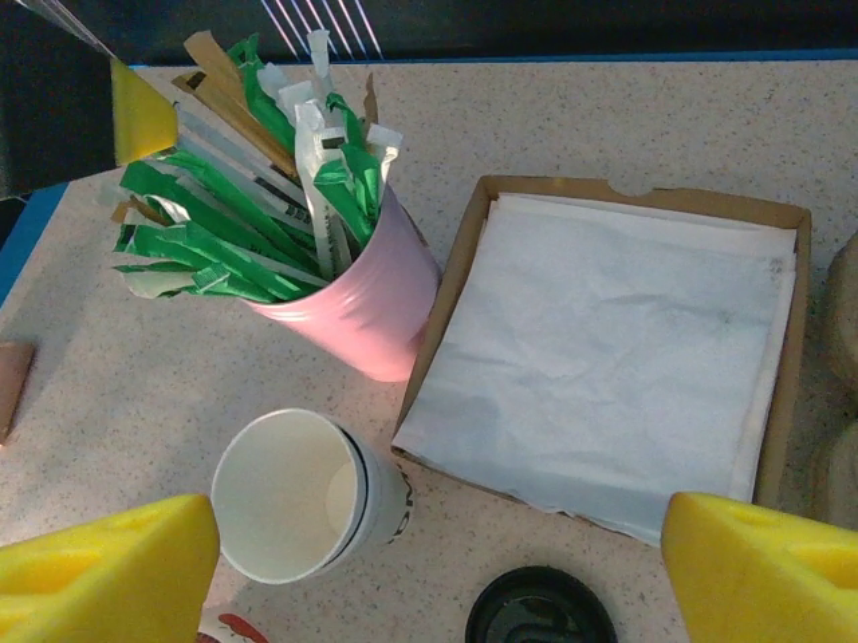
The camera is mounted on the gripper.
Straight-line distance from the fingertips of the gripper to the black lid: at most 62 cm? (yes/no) yes
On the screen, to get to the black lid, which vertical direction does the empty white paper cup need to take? down
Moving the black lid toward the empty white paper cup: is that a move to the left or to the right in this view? left
